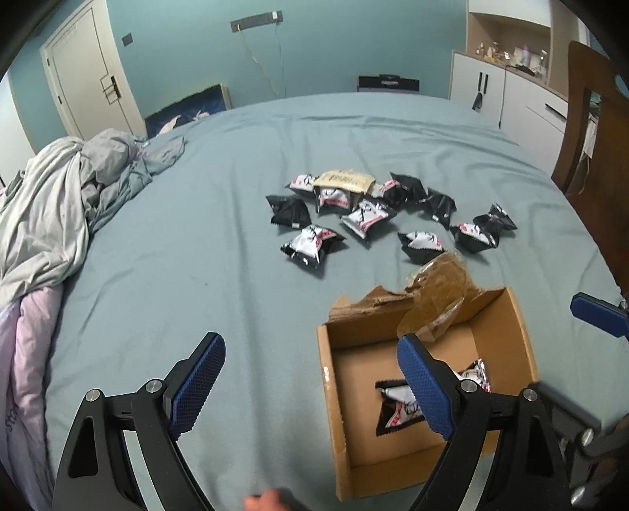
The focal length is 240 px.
Range to pixel x=208, y=324? Spell it out. Twenty-six centimetres
Please report the distance between the lens and pixel x=229, y=391. Spell it out. Twenty-one centimetres
Looking at this photo, what's the depth of pixel x=372, y=128? Spell it out. Fifty centimetres
Estimate depth: pixel x=136, y=164. Spell it out. Forty-eight centimetres
Order pixel x=376, y=96 and pixel x=356, y=456 by distance to the camera: which is closest? Pixel x=356, y=456
